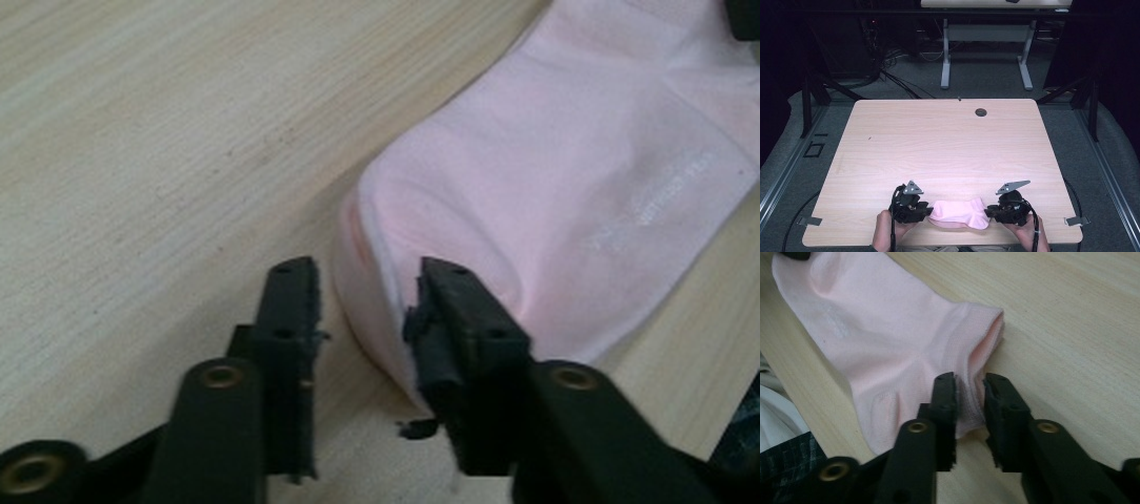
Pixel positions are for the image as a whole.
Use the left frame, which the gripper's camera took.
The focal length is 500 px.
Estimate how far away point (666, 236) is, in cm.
14.2
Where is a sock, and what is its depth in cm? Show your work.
Position in the image: (573, 207)
Edge pixels: (474, 83), (663, 299)
Span in pixels = √((663 − 474)² + (299 − 83)²) = 287 px
Physical span ≈ 8.3 cm
Distance from the camera = focal length × physical span ÷ span in pixels = 500 × 8.3 ÷ 287 = 14.5 cm
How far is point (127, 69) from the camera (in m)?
0.143
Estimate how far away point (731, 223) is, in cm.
16.7
